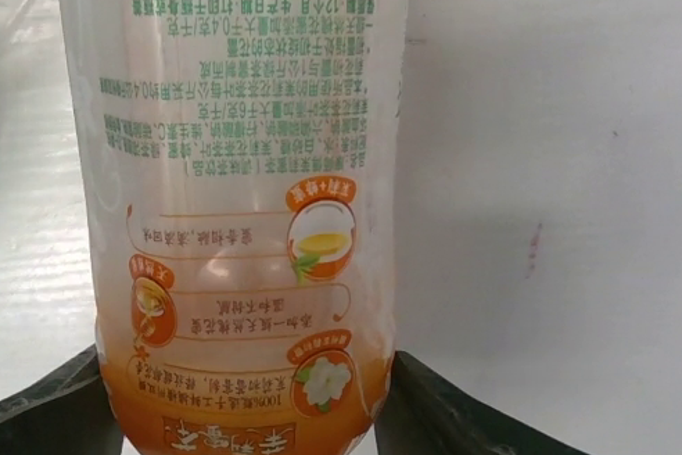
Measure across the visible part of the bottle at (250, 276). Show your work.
True size ≈ 5.2 cm
Opposite edges: (94, 276), (392, 276)
Size in the image = 392 - 94 = 298 px
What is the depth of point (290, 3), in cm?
8.0
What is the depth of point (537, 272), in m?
0.17
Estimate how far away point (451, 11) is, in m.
0.15
